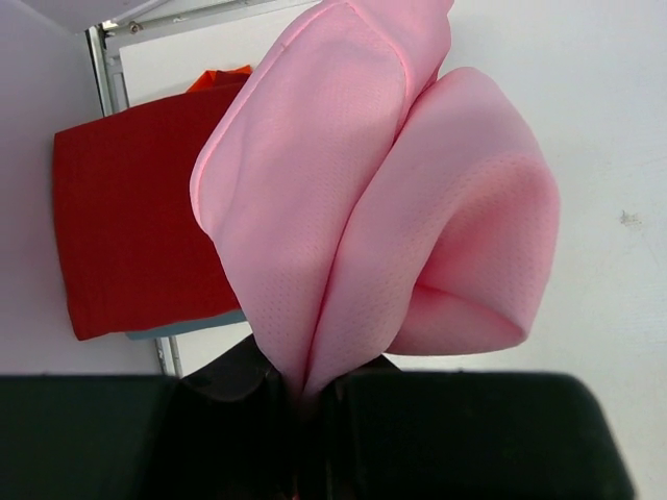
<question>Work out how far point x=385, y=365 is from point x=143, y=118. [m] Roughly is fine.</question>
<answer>0.36 metres</answer>
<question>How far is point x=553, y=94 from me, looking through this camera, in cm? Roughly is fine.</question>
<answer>38 centimetres</answer>
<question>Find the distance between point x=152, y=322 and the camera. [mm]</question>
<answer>380 millimetres</answer>
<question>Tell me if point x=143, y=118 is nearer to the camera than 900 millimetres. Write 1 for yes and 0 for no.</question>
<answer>1</answer>
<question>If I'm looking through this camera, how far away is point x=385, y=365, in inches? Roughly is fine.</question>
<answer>3 inches</answer>
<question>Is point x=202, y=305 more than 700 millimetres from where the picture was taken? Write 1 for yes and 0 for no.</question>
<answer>0</answer>
